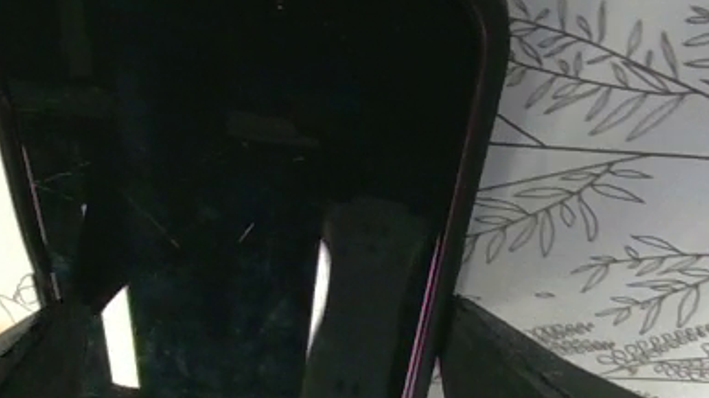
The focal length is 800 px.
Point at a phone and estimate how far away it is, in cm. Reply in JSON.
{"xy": [242, 54], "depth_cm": 11.3}
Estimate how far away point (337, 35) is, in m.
0.109
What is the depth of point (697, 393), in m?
0.156
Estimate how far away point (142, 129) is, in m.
0.125
